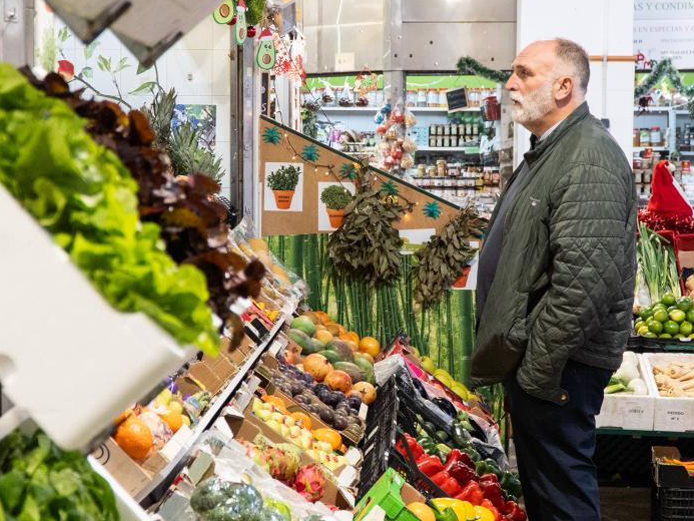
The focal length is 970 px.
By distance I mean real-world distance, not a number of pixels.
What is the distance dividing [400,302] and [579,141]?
2.43 metres

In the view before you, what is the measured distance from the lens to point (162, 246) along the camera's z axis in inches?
45.1

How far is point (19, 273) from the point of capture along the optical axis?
3.26ft

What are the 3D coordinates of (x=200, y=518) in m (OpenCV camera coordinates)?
(-0.35, 0.61, 2.30)

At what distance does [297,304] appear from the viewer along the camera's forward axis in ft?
18.4

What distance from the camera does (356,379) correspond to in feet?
16.2

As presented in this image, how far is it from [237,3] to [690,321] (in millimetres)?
3256

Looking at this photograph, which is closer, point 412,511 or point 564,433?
point 412,511

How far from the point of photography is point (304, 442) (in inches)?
145

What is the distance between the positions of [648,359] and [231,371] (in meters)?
3.02

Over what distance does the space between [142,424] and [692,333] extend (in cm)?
429

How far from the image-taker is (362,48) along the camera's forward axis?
478 inches

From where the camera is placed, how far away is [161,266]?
1065mm

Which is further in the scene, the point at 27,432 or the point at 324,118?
the point at 324,118

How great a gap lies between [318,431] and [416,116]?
8395 millimetres

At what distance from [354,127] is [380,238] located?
255 inches

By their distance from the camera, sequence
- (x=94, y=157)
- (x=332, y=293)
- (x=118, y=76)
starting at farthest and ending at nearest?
(x=332, y=293), (x=118, y=76), (x=94, y=157)

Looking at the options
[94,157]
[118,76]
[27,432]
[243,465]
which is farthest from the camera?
[118,76]

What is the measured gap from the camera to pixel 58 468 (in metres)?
1.33

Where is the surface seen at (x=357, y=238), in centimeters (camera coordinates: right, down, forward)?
(6, -13, 593)

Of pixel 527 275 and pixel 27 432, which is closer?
pixel 27 432

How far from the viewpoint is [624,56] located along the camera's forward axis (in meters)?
10.1

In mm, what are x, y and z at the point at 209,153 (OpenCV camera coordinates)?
(-708, -550, 4990)
